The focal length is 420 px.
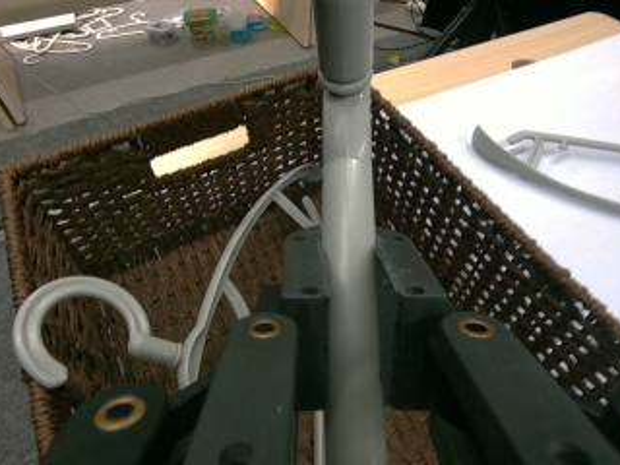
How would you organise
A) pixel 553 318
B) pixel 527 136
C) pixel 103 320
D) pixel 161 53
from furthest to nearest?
pixel 161 53 > pixel 527 136 > pixel 103 320 > pixel 553 318

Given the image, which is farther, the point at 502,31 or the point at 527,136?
the point at 502,31

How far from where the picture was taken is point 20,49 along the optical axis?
176.4 cm

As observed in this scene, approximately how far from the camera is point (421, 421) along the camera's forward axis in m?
0.29

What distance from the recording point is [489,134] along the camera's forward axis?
44.1cm

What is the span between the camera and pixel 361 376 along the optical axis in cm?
8.6

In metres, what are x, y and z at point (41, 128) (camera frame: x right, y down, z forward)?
(-0.948, -0.366, 1.464)

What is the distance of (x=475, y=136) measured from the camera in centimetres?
44.7

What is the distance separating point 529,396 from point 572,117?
0.55m

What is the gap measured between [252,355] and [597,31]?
836 mm

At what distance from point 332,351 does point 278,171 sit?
30.9cm

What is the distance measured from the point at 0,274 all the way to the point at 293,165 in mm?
1134

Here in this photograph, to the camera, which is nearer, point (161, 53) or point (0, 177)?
point (0, 177)

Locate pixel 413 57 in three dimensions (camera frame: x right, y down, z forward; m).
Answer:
(0.433, -0.734, 1.748)

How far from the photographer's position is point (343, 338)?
0.09 meters

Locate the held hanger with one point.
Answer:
(347, 117)

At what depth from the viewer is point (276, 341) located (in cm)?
6.7

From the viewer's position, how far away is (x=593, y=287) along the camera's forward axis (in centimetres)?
35.6
